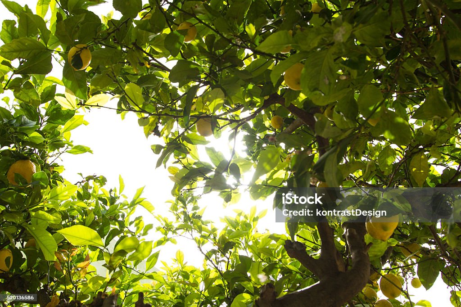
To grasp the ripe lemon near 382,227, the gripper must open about 0.073 m.
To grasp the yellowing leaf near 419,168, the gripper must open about 0.046 m.
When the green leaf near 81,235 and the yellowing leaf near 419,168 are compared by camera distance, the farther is the yellowing leaf.
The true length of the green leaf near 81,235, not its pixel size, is 0.092 m.
